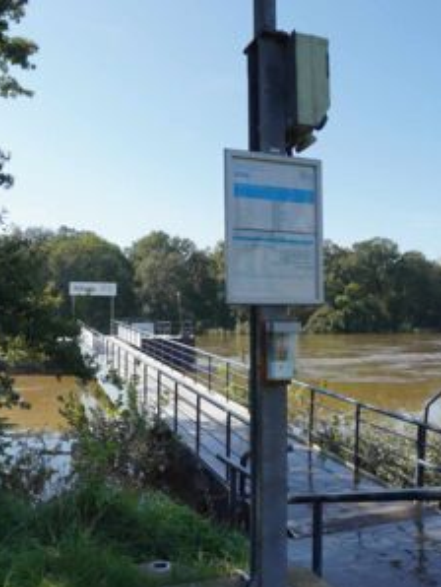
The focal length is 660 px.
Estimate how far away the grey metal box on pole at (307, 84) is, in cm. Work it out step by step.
Endpoints: (307, 33), (307, 148)
True size ≈ 36.8 cm
Size in pixels = 148 - 33 = 115 px
Depth = focal length × true size / size in pixels = 660 × 36.8 / 115 = 211.2 cm
